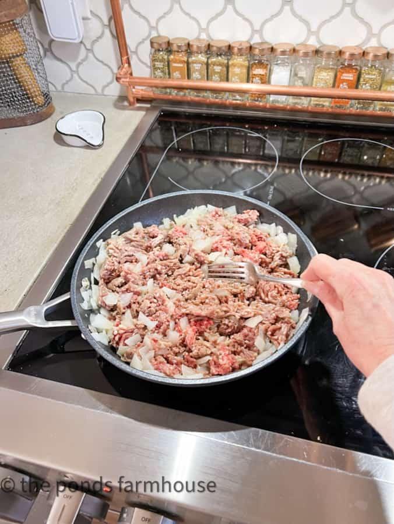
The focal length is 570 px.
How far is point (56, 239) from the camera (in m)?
0.791
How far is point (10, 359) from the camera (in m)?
0.667
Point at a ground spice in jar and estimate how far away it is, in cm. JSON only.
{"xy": [370, 74], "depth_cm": 87.8}
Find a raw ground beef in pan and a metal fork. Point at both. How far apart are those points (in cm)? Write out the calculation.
Raw ground beef in pan: pixel (191, 300), depth ≈ 68.4 cm
Metal fork: pixel (247, 273), depth ≈ 67.3 cm
Gap in the image plane ≈ 7.5 cm
Depth gap = 68.4 − 67.3 = 1.1 cm
Total distance = √(gap in the image plane² + depth gap²) = √(7.5² + 1.1²) = 7.6 cm
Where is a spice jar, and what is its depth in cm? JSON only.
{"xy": [302, 71], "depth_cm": 92.0}
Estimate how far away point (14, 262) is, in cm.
76.3
